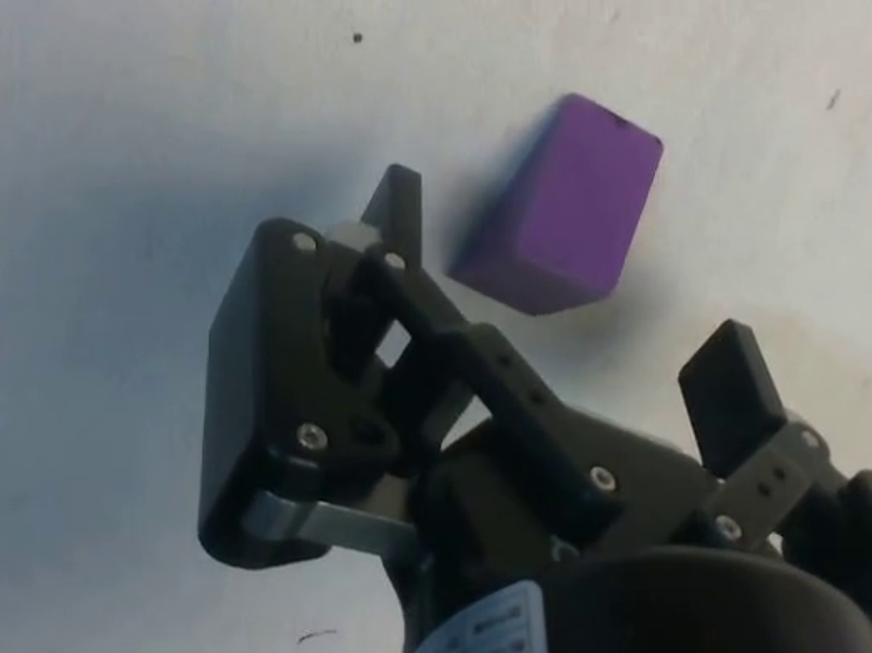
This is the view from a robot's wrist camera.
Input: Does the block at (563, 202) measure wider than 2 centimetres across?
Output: yes
